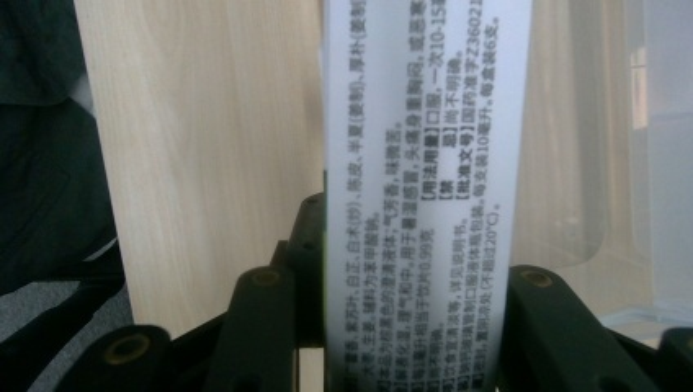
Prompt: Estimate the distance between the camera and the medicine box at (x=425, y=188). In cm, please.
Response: 6.1 cm

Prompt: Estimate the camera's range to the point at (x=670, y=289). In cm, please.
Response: 31.0 cm

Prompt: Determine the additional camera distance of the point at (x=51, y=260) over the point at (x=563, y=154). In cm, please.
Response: 8.6 cm

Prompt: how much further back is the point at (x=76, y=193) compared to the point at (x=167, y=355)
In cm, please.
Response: 30.0 cm

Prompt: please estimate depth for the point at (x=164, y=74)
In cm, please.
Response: 26.6 cm

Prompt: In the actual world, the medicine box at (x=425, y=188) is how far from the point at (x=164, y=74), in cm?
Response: 27.0 cm

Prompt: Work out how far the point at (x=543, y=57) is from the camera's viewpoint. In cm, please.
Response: 27.8 cm

